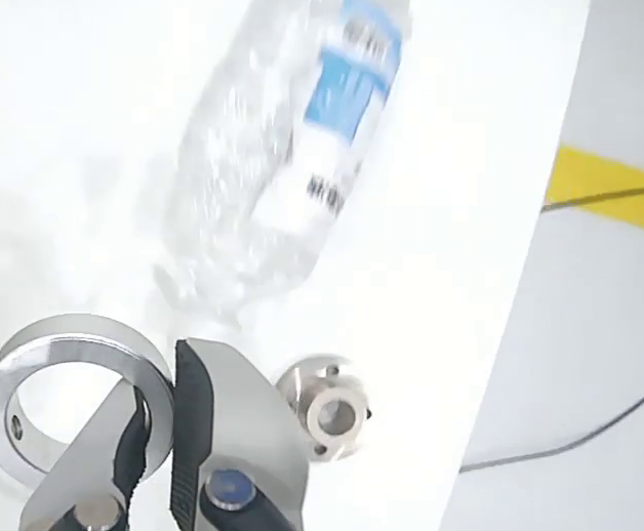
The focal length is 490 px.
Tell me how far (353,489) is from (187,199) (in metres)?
0.180

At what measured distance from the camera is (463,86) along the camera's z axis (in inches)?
11.68

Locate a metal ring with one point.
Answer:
[44, 386]

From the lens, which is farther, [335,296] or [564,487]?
[564,487]

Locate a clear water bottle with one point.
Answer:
(292, 172)

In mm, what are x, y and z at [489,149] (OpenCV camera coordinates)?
(85, -58, 299)

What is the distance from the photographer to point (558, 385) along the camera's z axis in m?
1.025

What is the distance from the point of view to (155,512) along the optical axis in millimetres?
244

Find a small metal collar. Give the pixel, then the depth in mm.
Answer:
(326, 412), 263 mm

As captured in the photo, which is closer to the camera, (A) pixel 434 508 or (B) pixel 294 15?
(B) pixel 294 15

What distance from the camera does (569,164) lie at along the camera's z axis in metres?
1.059

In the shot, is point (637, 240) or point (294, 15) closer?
point (294, 15)

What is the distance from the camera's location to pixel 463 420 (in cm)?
29.0

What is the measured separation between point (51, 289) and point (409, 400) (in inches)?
7.91

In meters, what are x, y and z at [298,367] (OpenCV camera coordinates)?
(-0.011, 0.056, 0.264)

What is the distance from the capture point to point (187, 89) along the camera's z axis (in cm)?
25.6

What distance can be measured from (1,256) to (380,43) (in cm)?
20.0

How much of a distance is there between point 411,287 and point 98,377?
0.173 meters

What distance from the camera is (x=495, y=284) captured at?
29.7 cm

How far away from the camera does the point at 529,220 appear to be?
30.4 cm
